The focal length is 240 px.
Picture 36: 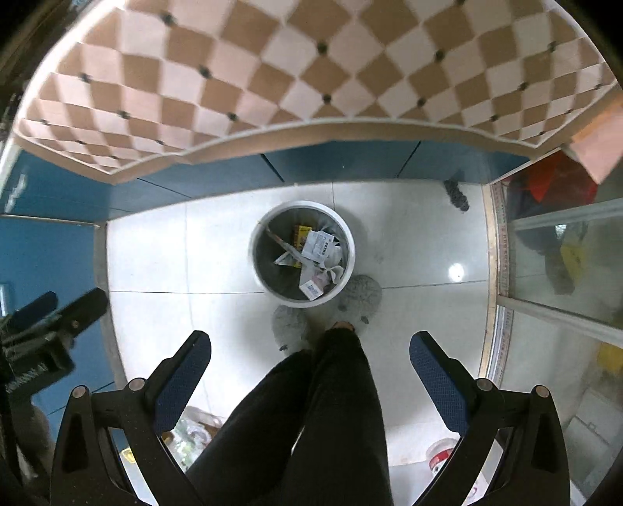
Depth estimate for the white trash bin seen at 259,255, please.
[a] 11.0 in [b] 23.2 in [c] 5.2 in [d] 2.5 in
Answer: b
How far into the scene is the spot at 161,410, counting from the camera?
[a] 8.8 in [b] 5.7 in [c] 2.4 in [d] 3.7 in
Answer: c
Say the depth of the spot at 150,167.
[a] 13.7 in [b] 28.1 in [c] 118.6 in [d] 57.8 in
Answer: a
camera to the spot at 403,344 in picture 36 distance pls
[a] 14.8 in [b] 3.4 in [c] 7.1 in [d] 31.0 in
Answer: d
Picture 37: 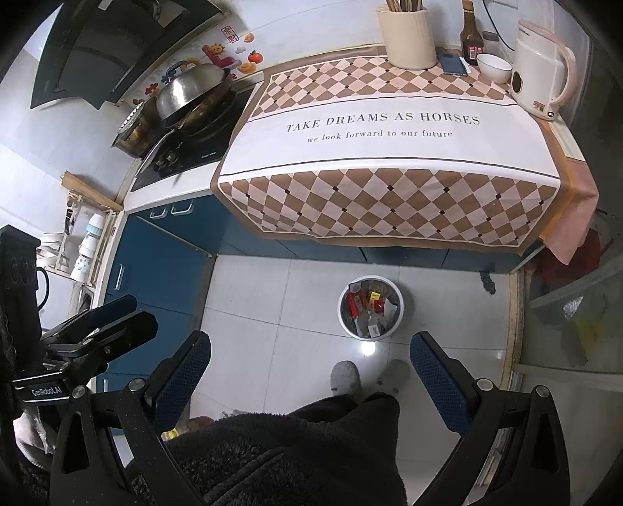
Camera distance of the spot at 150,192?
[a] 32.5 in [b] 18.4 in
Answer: a
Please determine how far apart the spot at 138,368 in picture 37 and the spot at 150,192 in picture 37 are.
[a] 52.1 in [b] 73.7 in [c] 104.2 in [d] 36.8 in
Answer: d
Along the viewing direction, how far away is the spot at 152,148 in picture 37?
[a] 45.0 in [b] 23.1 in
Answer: b
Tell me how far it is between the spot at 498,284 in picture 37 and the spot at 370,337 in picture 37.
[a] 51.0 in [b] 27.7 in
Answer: b
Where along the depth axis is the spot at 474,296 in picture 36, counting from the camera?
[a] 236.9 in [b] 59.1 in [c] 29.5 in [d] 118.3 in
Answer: c
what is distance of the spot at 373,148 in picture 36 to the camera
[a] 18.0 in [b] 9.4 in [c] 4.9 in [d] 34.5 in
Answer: a
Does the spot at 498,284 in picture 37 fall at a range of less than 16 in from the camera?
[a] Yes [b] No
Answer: b
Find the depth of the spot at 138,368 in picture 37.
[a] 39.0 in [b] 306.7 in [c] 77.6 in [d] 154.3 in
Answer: a
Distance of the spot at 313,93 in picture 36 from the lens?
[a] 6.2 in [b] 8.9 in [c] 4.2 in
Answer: b
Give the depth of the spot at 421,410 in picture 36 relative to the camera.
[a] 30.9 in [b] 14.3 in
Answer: a
